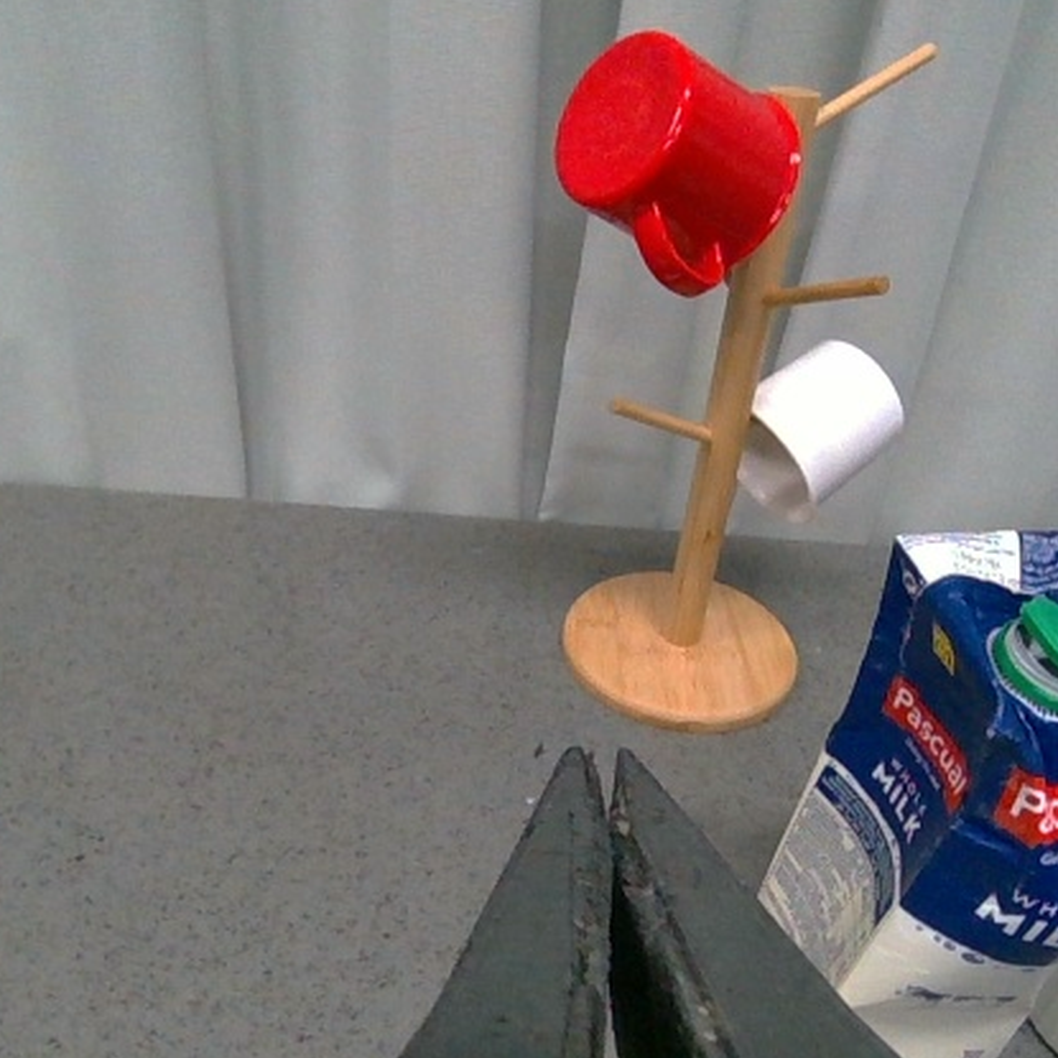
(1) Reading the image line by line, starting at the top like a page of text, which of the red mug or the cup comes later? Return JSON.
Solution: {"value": "the cup"}
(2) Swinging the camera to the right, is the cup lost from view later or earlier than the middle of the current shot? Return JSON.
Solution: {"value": "later"}
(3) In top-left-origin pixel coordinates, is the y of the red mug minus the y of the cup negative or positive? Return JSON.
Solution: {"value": "negative"}
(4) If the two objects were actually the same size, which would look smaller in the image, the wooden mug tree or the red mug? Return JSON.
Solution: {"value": "the wooden mug tree"}
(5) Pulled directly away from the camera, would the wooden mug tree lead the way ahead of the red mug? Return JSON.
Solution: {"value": "yes"}
